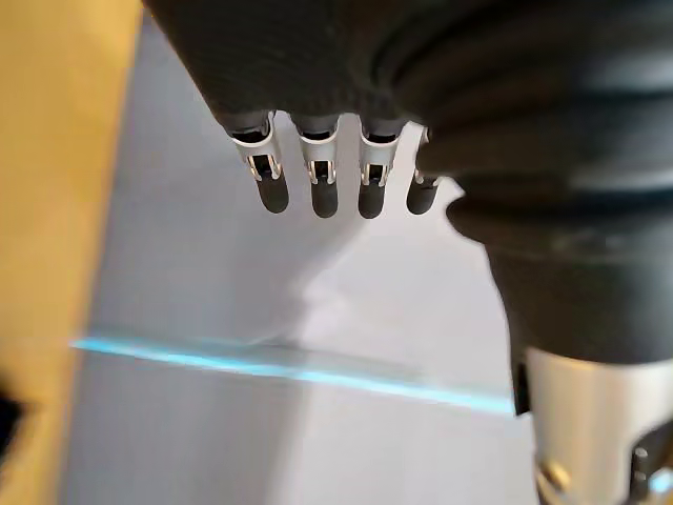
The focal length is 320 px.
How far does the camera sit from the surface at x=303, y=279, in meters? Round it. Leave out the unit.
0.50
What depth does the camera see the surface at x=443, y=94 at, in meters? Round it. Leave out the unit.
0.10
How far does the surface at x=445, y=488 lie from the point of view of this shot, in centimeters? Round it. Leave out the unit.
49
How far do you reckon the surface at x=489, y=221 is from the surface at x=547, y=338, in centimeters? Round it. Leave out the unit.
5
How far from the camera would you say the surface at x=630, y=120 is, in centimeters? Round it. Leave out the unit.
7
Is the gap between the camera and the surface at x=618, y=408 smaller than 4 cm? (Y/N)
N
